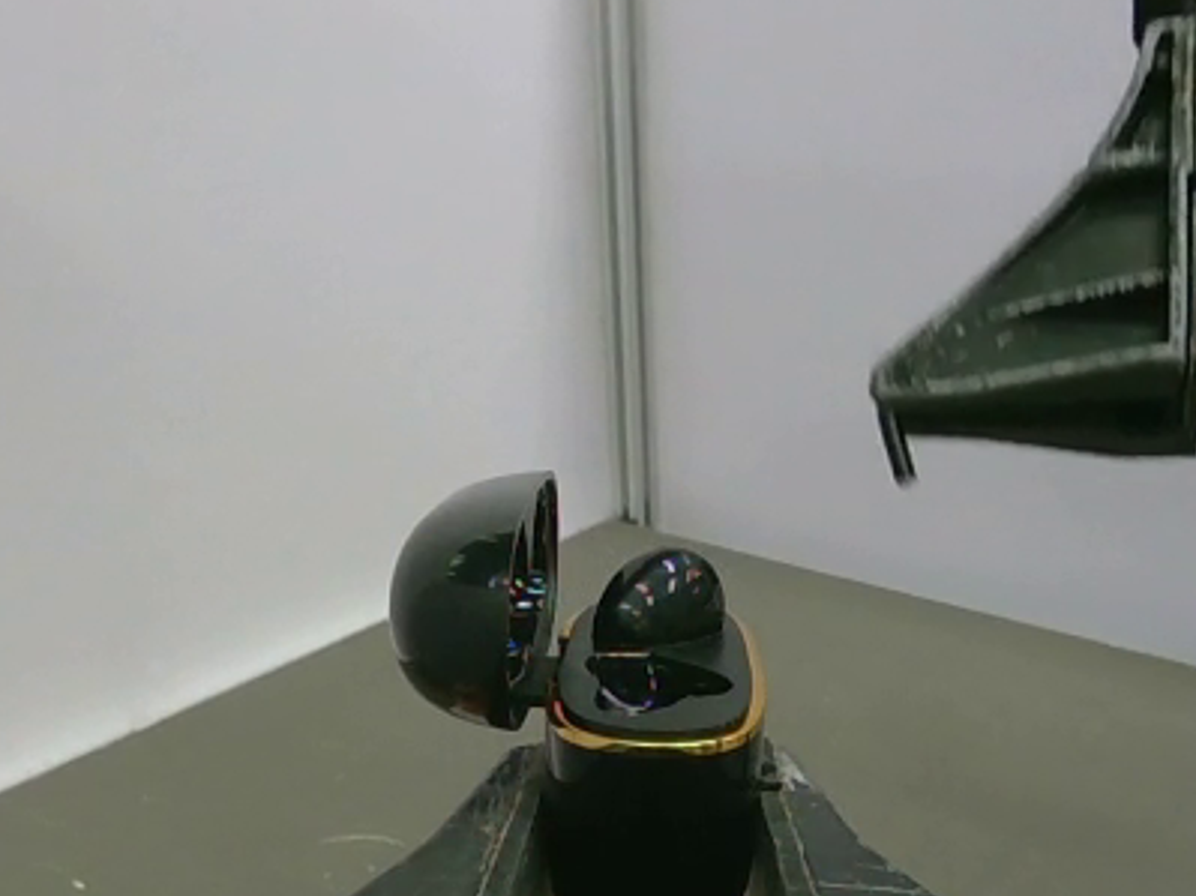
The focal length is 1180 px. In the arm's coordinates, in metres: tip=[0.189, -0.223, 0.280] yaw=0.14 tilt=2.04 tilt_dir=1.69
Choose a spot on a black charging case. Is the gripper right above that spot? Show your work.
Black charging case: pixel (654, 846)
Spot straight below the gripper: below the picture
Gap right in the picture ≈ 0.002 m
Gap up in the picture ≈ -0.032 m, after correcting for the viewing angle (in raw pixels, the point is above the landing spot)
Picture right, in the arm's axes = (cos(yaw), sin(yaw)) = (cos(0.14), sin(0.14)) = (0.990, 0.140)
Picture up, in the arm's axes = (-sin(yaw), cos(yaw)) = (-0.140, 0.990)
Move = gap right × picture right + gap up × picture up = 0.002 × (0.990, 0.140) + (-0.032) × (-0.140, 0.990) = (0.006, -0.031) m
Target = tip + move = (0.189, -0.223) + (0.006, -0.031) = (0.195, -0.254) m
Distance to move = √(0.006² + (-0.031)²) = 0.032 m
Lined up (within 0.02 m)? 0.032 ≥ 0.02, so no
